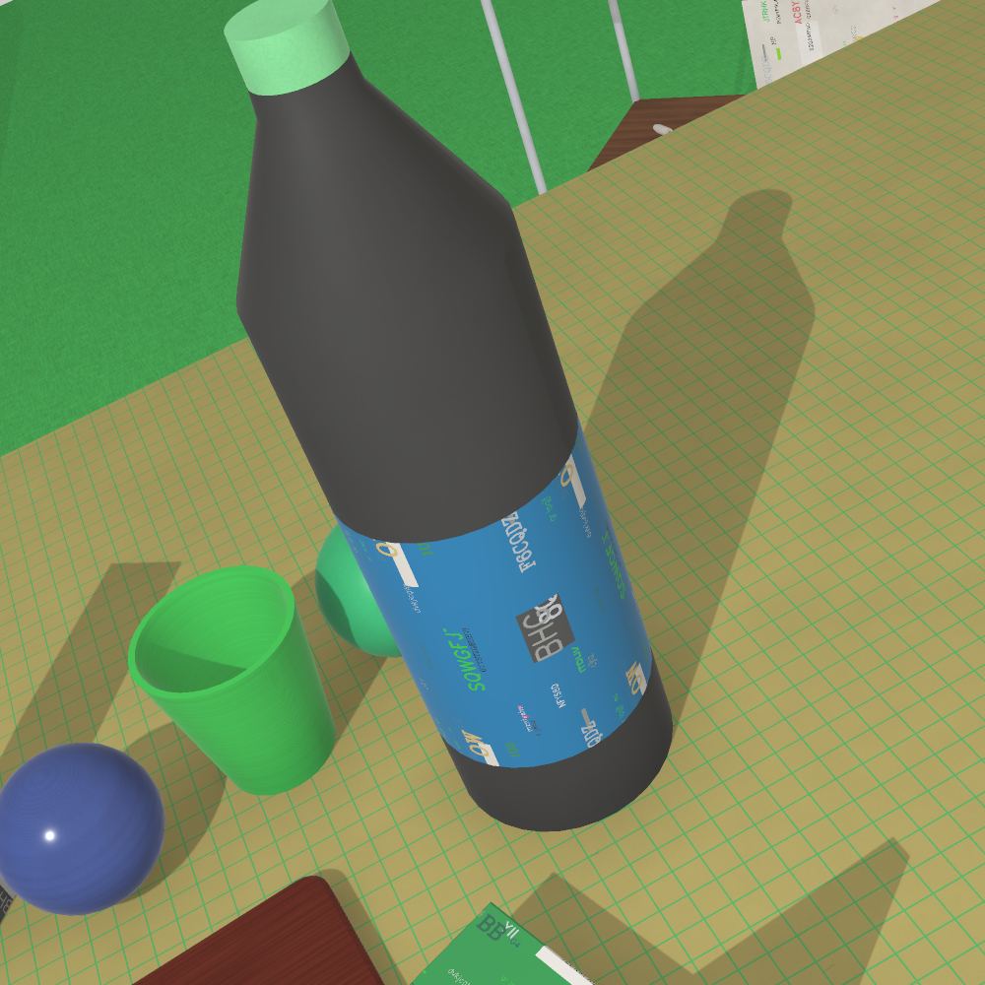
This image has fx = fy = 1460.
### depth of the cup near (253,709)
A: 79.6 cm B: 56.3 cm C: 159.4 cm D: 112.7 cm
B

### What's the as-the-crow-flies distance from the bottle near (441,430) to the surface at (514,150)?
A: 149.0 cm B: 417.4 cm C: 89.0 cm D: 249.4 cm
D

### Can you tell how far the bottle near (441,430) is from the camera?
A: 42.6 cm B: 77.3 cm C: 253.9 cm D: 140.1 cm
A

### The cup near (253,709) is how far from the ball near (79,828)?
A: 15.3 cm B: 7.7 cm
B

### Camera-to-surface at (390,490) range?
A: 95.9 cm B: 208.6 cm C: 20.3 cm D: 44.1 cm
D

